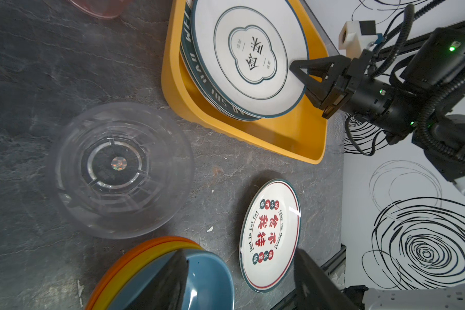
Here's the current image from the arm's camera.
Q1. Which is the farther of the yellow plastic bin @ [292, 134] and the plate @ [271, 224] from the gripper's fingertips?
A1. The yellow plastic bin.

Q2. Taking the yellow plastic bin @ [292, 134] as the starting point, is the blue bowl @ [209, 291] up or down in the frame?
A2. Down.

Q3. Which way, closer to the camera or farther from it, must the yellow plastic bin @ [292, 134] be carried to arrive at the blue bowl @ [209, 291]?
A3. Closer.

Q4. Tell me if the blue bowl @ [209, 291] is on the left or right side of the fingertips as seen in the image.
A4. Left.

